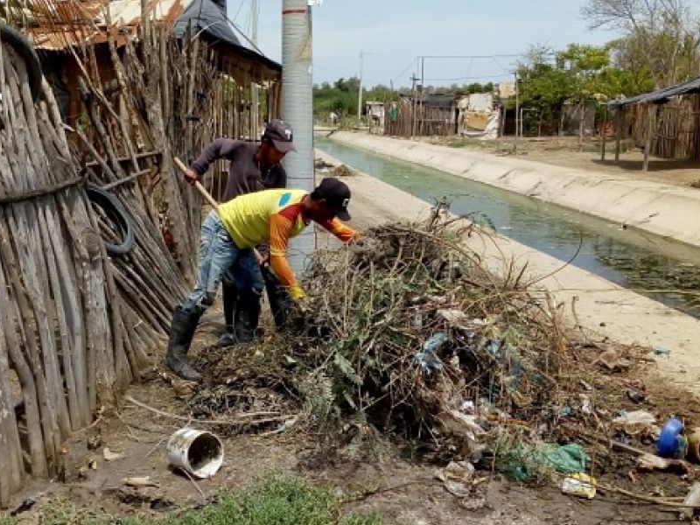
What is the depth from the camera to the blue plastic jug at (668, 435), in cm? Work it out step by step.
Edge pixels: (672, 416), (669, 458)
True size across the line of sight ~ 21.6 cm
Apparent size = sqrt((672 - 669)**2 + (458 - 416)**2) = 42 px
Focal length ~ 810 px
Distance = focal length * true size / apparent size = 810 * 21.6 / 42 = 416.6 cm
